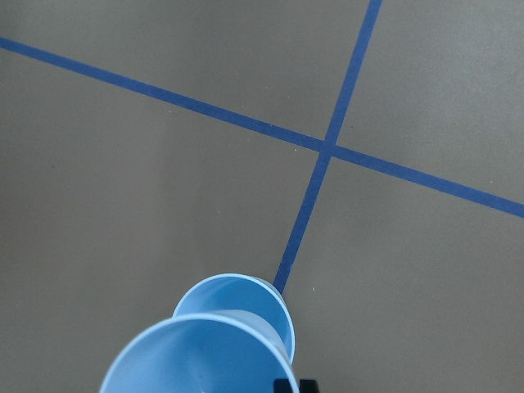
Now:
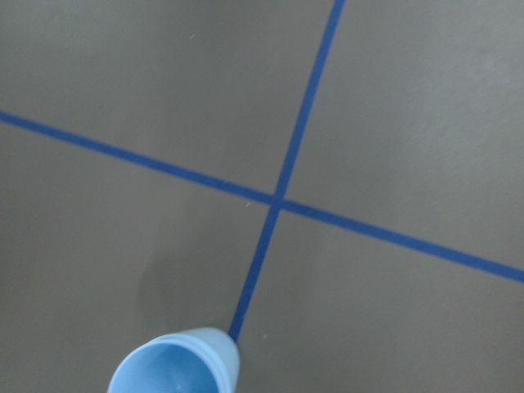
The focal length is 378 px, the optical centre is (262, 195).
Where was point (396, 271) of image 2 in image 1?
[456, 222]
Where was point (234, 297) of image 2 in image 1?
[280, 248]
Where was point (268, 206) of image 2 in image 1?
[317, 153]
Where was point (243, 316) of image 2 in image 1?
[289, 268]
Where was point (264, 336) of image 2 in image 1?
[312, 288]
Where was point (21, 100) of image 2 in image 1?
[44, 33]
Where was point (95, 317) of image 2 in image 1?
[128, 267]
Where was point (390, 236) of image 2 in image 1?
[450, 185]
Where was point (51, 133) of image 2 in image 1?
[78, 69]
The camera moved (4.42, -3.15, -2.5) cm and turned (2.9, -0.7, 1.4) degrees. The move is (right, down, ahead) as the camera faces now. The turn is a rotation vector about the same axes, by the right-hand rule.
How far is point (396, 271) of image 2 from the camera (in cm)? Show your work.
Same point in image 1: (456, 222)
Lens distortion: small
With the camera's turn undone = (456, 222) rotated by (-2.9, 0.7, -1.4) degrees = (464, 237)
Parallax in x = 464 - 396 = 68 px
Pixels from centre = 464 - 262 = 202 px
Depth = (focal length * move right - pixels from centre * move ahead) / parallax = (378 * 4.42 - 202 * (-2.5)) / 68 = (1670.76 - (-505)) / 68 = 2175.76 / 68 = 32.0 cm
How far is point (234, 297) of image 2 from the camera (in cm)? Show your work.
Same point in image 1: (280, 248)
Lens distortion: small
With the camera's turn undone = (280, 248) rotated by (-2.9, 0.7, -1.4) degrees = (286, 267)
Parallax in x = 286 - 234 = 52 px
Pixels from centre = 286 - 262 = 24 px
Depth = (focal length * move right - pixels from centre * move ahead) / parallax = (378 * 4.42 - 24 * (-2.5)) / 52 = (1670.76 - (-60)) / 52 = 1730.76 / 52 = 33.3 cm
